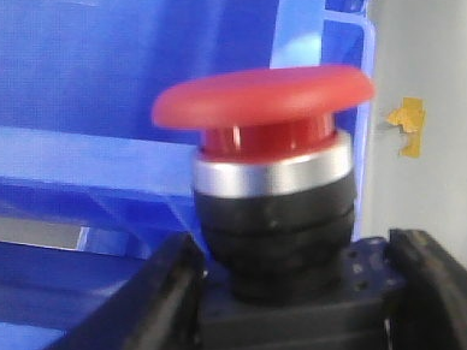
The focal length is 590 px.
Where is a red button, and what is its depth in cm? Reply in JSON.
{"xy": [259, 113], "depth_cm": 9.2}
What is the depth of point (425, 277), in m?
0.10
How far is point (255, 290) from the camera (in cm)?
10.2
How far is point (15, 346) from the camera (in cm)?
15.0
